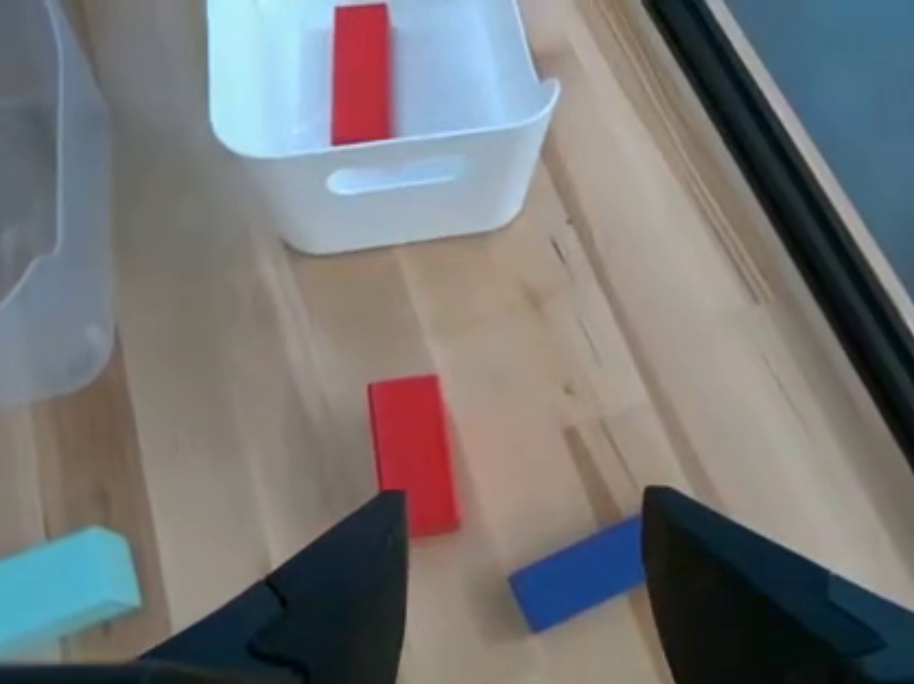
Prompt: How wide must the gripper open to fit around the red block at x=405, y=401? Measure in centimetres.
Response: 2.8 centimetres.

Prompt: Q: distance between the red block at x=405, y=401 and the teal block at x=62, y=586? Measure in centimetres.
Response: 14.6 centimetres.

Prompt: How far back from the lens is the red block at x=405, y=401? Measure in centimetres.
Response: 28.9 centimetres.

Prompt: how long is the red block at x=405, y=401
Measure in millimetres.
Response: 64 millimetres.

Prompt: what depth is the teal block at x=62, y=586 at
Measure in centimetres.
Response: 26.1 centimetres.

